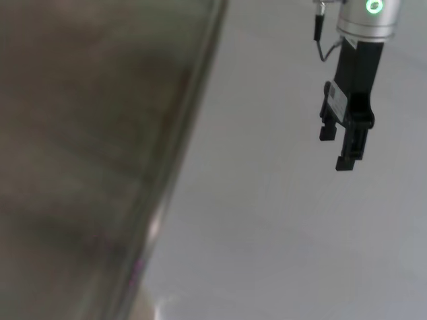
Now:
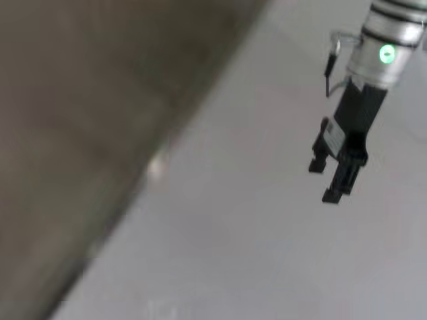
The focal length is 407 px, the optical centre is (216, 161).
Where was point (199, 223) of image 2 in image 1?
[220, 208]
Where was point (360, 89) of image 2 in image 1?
[355, 48]
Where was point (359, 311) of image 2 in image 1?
[394, 264]
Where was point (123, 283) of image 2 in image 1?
[158, 281]
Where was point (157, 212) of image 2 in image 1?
[176, 206]
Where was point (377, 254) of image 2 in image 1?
[403, 204]
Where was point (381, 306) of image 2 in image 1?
[416, 254]
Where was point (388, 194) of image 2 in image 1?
[405, 141]
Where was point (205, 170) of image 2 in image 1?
[215, 155]
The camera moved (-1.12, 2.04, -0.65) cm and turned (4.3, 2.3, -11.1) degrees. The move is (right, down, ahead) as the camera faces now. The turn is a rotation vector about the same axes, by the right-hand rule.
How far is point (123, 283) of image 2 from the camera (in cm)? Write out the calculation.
Same point in image 1: (158, 281)
Lens distortion: small
Corrected for the turn = (158, 281) rotated by (-4.3, -2.3, 11.1) degrees = (114, 300)
Shift in y = 300 - 283 = 17 px
Pixels from centre = 300 - 161 = 139 px
Depth = (focal length * move down - pixels from centre * move ahead) / shift = (407 * 2.04 - 139 * (-0.65)) / 17 = (830.28 - (-90.35)) / 17 = 920.63 / 17 = 54.2 cm
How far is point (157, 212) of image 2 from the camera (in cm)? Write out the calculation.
Same point in image 1: (176, 206)
Lens distortion: small
Corrected for the turn = (176, 206) rotated by (-4.3, -2.3, 11.1) degrees = (148, 227)
Shift in y = 227 - 212 = 15 px
Pixels from centre = 227 - 161 = 66 px
Depth = (focal length * move down - pixels from centre * move ahead) / shift = (407 * 2.04 - 66 * (-0.65)) / 15 = (830.28 - (-42.9)) / 15 = 873.18 / 15 = 58.2 cm
